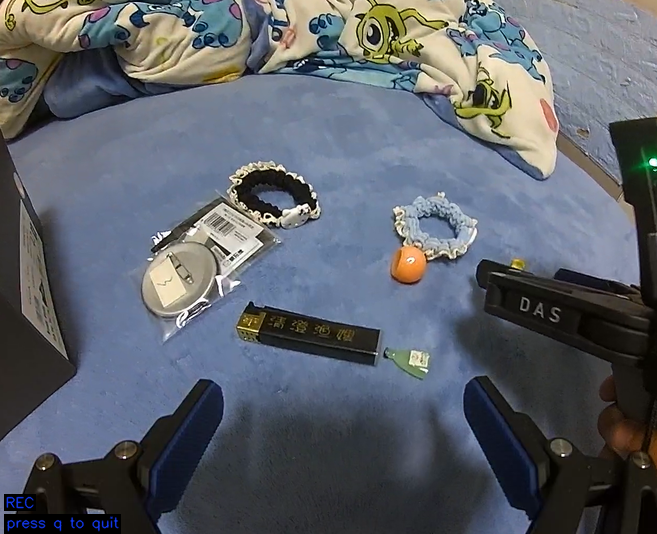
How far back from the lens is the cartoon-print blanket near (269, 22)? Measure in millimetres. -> Maybe 466 mm.
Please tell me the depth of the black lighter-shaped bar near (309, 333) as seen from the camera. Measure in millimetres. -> The depth is 168 mm.
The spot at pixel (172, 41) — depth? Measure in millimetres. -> Close to 408 mm.
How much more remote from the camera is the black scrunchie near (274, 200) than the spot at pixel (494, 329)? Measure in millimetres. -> Around 69 mm deeper.
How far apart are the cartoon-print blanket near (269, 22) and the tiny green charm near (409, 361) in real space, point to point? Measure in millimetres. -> Best guess: 607 mm.
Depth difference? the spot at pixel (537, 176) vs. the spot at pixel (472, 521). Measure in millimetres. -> 215 mm, approximately.
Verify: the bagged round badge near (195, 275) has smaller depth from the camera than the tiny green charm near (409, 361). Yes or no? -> No.
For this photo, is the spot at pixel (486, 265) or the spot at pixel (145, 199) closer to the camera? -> I'd say the spot at pixel (486, 265).
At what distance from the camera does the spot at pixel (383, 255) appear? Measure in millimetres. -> 226 mm, roughly.
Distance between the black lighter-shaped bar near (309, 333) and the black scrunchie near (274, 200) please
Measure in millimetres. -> It comes to 130 mm.
